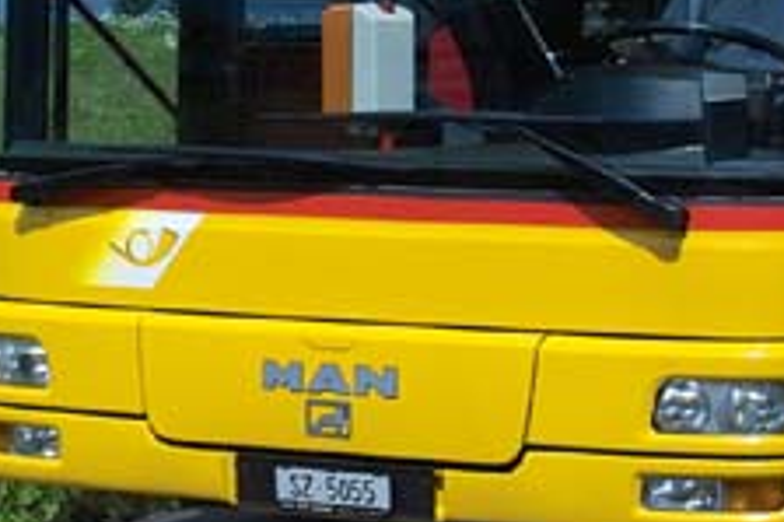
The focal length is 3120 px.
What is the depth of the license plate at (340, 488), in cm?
703.9
